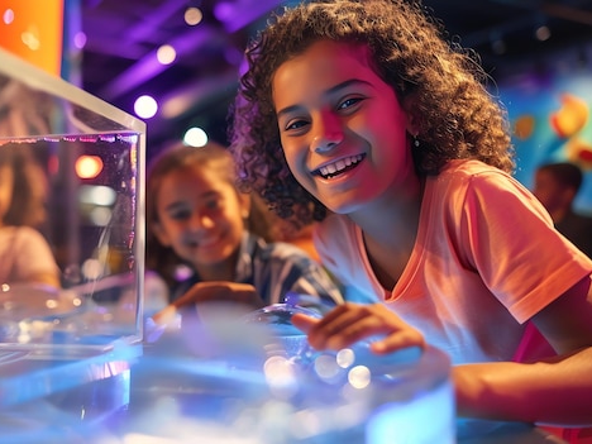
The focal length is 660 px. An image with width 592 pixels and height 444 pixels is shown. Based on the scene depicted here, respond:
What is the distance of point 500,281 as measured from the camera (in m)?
0.65

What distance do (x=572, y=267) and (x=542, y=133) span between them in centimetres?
347

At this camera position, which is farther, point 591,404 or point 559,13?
point 559,13

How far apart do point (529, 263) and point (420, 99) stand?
28 centimetres

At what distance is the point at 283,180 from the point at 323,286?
463mm

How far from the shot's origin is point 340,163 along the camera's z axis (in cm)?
74

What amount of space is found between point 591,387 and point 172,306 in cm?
63

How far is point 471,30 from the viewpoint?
3741 mm

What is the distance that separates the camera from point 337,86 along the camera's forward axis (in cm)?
73

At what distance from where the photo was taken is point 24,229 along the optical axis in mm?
1306

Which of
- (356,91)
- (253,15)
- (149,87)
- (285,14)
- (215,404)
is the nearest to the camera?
(215,404)

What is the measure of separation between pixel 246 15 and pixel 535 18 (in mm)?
1582

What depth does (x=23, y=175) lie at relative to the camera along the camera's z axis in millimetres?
1217

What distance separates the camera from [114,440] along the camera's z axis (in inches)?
14.2

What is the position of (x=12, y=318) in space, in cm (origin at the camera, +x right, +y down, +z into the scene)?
(-38, 13, 86)

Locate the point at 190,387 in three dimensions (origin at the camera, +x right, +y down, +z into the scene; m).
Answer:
(-0.07, 0.12, 0.46)

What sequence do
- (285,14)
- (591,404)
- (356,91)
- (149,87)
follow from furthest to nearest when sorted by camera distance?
(149,87)
(285,14)
(356,91)
(591,404)

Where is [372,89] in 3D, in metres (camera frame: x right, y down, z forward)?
(0.09, -0.15, 0.75)

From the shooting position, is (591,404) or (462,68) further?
(462,68)

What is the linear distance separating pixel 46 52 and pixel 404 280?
0.67 meters

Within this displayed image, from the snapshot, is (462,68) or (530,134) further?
(530,134)

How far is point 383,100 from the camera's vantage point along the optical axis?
0.77 meters

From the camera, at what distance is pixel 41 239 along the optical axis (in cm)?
121
